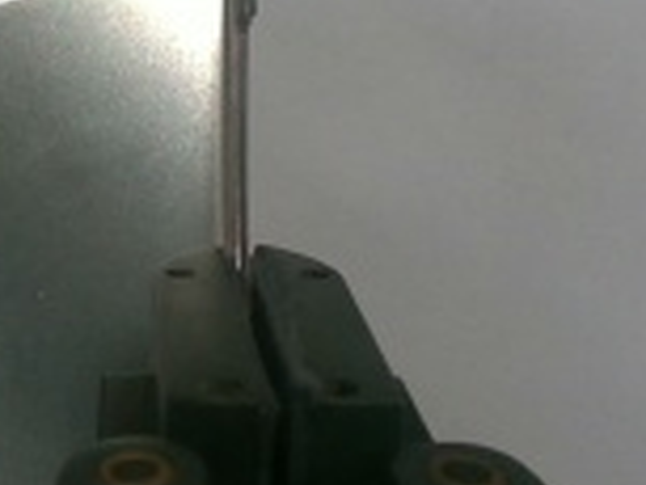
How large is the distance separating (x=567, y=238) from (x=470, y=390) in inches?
1.85

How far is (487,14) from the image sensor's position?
267 mm

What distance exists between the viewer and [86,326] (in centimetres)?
11.0

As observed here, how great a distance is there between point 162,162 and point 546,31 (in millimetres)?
172

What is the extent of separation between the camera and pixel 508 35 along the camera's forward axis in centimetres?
26.3

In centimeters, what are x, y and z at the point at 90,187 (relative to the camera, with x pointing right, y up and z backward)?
(-3.0, 0.7, -11.7)

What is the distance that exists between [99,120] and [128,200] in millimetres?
12

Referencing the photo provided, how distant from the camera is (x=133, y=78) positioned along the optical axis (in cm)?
12.4

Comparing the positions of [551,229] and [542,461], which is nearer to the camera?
[542,461]

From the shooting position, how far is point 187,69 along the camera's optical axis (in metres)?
0.125

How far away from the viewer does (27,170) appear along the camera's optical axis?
0.381ft

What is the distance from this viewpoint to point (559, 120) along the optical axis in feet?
0.819

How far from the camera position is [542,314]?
22.1 cm

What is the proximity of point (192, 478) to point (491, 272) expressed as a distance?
6.45 inches

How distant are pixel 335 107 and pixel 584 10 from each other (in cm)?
7.5

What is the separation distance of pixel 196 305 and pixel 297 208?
136 millimetres

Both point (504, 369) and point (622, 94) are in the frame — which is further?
point (622, 94)

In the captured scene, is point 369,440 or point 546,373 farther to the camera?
point 546,373

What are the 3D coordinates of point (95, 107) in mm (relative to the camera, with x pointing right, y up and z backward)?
(-31, 18, -121)

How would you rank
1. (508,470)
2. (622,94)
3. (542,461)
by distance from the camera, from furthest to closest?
(622,94) → (542,461) → (508,470)

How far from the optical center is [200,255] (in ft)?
0.372

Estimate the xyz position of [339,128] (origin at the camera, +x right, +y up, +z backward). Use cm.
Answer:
(0.3, 2.9, -24.4)

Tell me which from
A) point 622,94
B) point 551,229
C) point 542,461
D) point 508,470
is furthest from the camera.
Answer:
point 622,94
